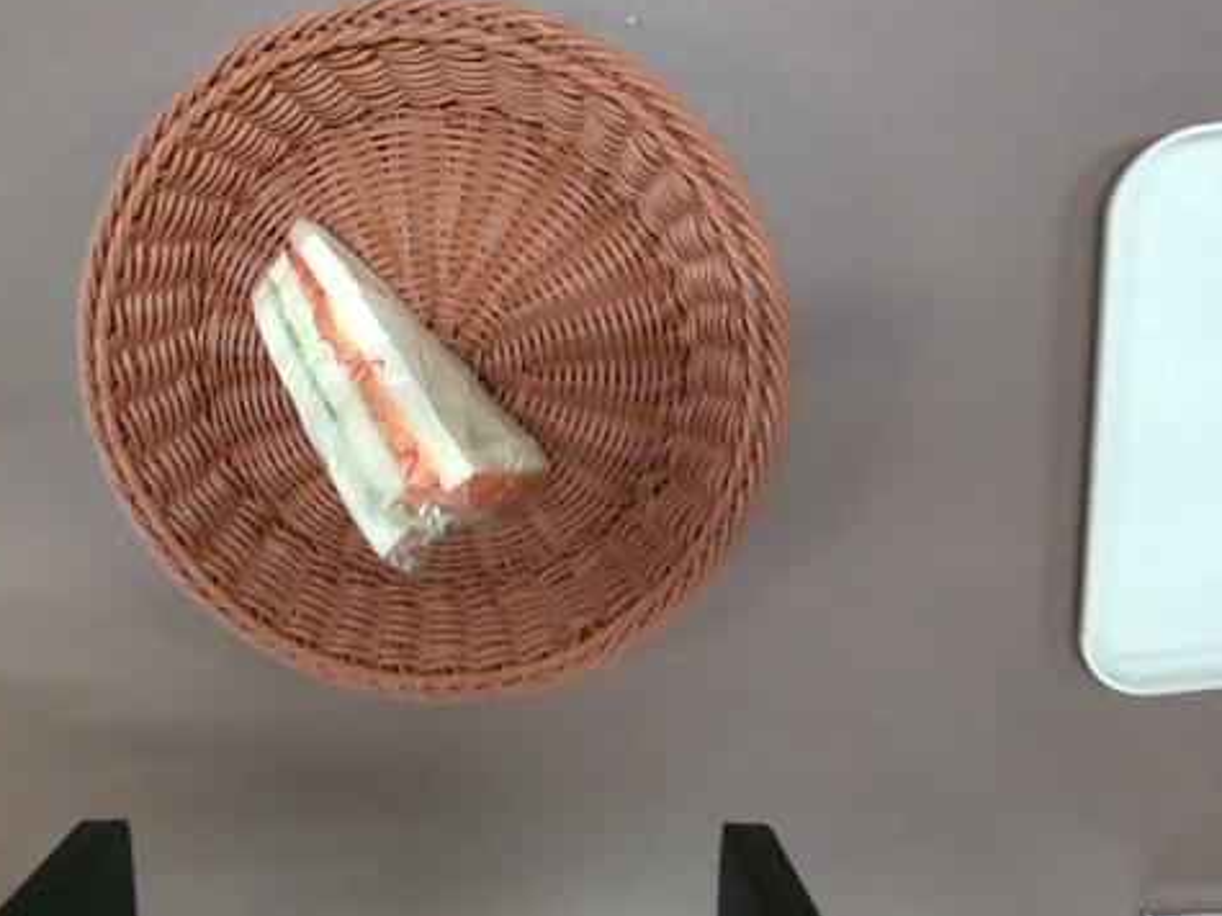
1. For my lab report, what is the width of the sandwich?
To grasp the sandwich, the gripper must open about 0.064 metres.
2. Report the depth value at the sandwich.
The camera sees the sandwich at a depth of 0.365 metres.
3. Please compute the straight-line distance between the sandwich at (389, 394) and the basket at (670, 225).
The actual distance between the sandwich and the basket is close to 0.142 metres.
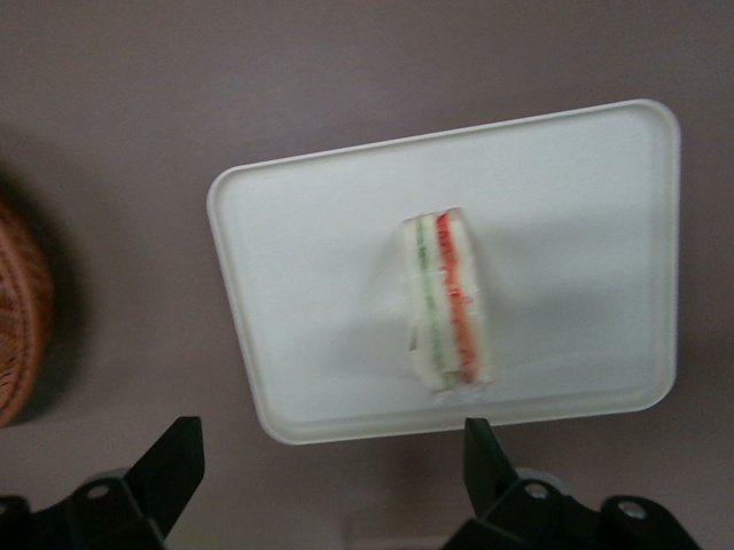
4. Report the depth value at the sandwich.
The camera sees the sandwich at a depth of 0.329 metres.
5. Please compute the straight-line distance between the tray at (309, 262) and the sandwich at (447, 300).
The actual distance between the tray and the sandwich is close to 0.131 metres.
